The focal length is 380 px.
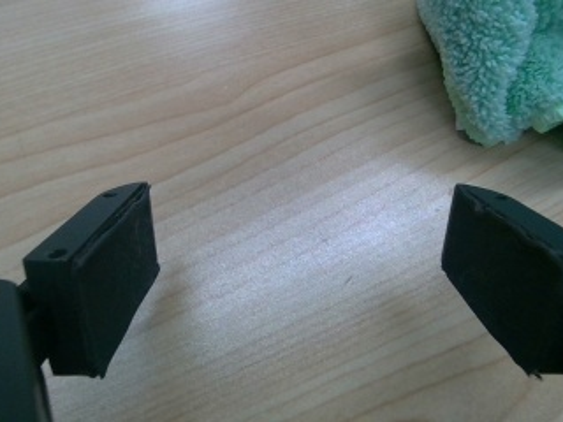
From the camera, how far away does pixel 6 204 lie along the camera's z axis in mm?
120

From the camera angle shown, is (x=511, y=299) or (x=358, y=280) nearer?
(x=511, y=299)

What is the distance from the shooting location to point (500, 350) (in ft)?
0.35

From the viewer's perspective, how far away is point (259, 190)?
128mm

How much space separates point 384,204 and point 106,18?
0.14 metres

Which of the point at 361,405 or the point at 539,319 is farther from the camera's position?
the point at 361,405

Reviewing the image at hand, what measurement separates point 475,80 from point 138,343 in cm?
12.9

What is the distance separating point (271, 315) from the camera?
4.29 inches

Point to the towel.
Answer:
(537, 71)

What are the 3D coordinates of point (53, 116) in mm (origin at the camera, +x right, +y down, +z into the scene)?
(-83, -34, 137)

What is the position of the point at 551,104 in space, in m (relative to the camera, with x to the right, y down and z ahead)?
(0.083, -0.033, 0.117)

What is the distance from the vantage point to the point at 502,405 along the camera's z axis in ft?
0.33

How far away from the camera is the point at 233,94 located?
14.7cm

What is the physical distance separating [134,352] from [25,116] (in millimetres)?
97

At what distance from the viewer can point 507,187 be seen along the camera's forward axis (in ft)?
0.44

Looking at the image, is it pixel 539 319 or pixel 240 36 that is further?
pixel 240 36

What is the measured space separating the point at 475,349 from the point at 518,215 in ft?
0.15

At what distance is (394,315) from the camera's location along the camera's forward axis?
111 millimetres
